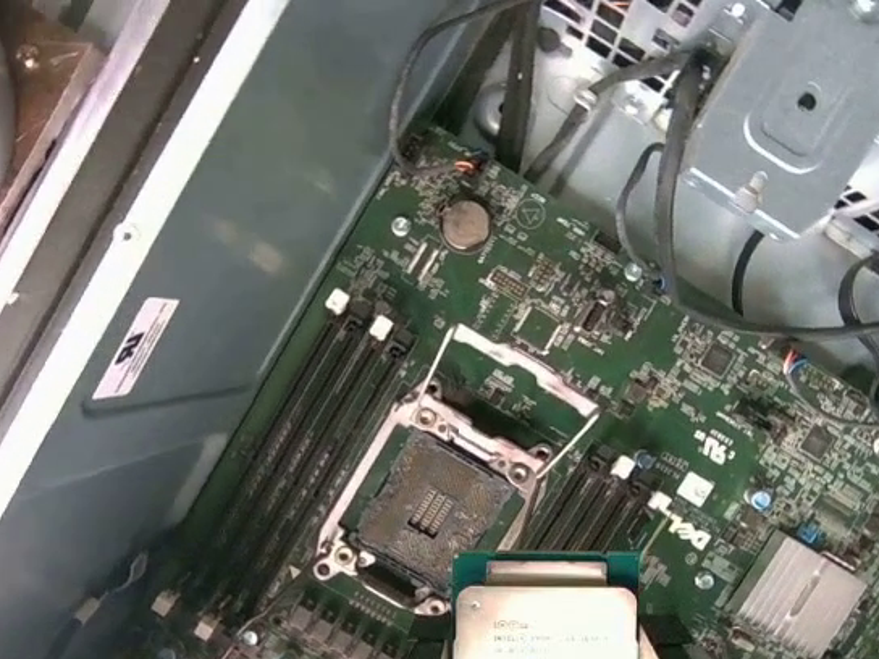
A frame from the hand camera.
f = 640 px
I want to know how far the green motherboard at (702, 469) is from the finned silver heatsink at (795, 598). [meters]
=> ~0.069 m
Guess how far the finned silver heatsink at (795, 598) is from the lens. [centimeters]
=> ~27.9 cm
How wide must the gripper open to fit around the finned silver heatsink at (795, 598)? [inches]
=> ~1.8 in
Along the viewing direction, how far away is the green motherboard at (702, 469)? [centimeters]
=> ~28.5 cm
